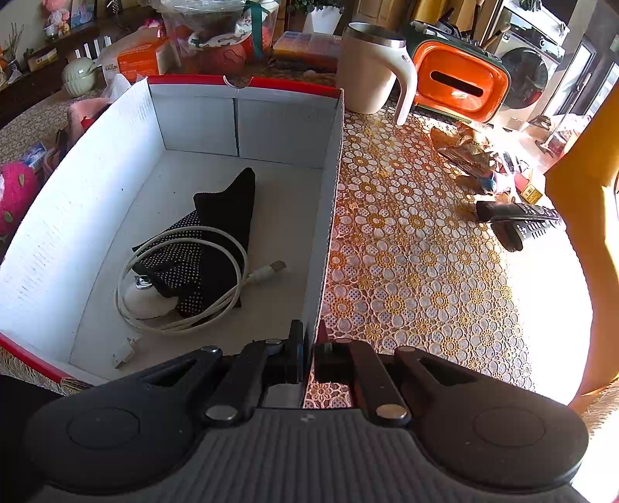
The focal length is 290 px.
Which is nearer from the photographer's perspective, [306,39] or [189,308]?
[189,308]

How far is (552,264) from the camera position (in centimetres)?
29.2

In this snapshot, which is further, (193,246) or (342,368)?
(193,246)

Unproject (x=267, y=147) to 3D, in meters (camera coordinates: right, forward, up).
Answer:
(-0.042, 0.293, 0.118)

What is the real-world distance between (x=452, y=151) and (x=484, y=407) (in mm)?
403

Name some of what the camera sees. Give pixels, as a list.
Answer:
- box wall (329, 201)

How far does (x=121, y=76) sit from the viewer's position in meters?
0.365

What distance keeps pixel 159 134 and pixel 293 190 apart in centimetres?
17.4

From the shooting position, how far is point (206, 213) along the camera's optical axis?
0.823 ft

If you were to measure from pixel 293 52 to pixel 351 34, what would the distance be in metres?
0.168

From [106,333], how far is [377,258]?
25.7cm

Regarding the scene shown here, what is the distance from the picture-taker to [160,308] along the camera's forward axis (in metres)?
0.194

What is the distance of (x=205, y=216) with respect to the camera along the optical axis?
9.82 inches

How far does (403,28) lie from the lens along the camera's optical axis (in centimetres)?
35.6

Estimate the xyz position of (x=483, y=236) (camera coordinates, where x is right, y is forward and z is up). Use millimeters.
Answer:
(210, 301, 26)

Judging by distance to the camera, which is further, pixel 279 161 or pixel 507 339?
pixel 279 161

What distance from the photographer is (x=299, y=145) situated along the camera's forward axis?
0.938 ft

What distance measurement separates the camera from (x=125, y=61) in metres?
0.362
